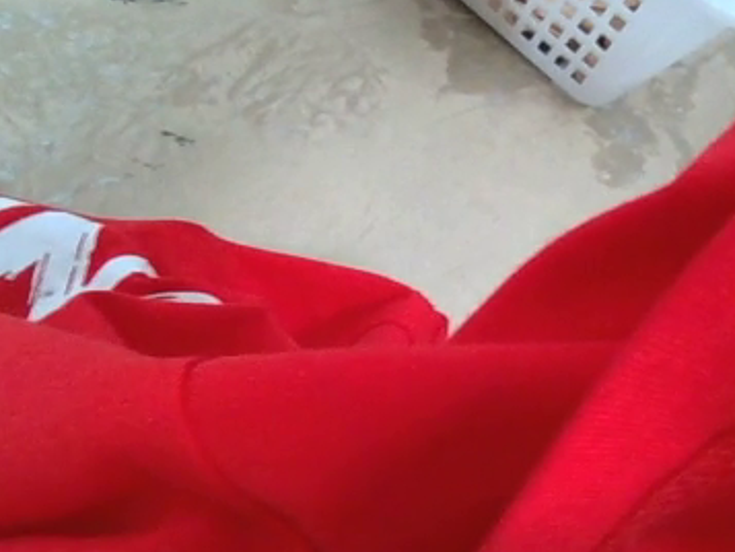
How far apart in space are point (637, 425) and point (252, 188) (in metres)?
0.261

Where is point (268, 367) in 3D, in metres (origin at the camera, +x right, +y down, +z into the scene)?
(-0.011, 0.010, 0.091)

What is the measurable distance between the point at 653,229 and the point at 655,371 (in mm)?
15

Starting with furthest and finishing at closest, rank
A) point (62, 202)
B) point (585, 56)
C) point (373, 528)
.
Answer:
point (585, 56) → point (62, 202) → point (373, 528)

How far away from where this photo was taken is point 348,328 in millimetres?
260

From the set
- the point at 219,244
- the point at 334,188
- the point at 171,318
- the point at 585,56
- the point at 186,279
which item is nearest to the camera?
the point at 171,318

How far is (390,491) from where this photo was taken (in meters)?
0.086

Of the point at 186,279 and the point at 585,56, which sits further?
the point at 585,56

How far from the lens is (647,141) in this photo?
408mm

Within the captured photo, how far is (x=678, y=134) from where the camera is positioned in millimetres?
419

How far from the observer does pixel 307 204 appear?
31.7 centimetres

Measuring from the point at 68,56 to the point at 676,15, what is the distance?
0.767 feet

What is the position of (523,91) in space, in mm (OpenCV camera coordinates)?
(77, -90, 393)

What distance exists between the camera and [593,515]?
2.71 inches

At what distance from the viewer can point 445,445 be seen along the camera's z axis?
0.270ft

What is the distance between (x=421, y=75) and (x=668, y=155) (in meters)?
0.138

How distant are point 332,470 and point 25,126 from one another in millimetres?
248

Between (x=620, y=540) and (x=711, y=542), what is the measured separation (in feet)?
0.037

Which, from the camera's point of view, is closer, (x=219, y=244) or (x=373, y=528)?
(x=373, y=528)

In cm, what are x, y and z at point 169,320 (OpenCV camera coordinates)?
(-4.7, 1.1, 20.0)

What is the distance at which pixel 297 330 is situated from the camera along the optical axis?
266 millimetres

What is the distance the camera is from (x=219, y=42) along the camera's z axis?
0.344 metres

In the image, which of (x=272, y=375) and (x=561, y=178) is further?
(x=561, y=178)
